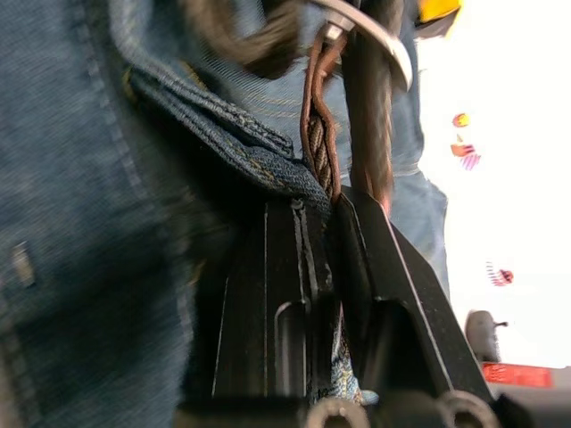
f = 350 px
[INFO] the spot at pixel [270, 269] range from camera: 6.3 cm.
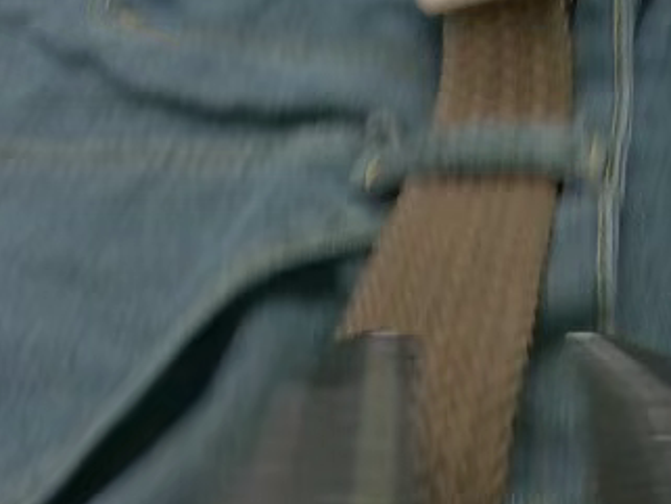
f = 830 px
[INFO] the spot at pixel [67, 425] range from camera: 17.5 cm.
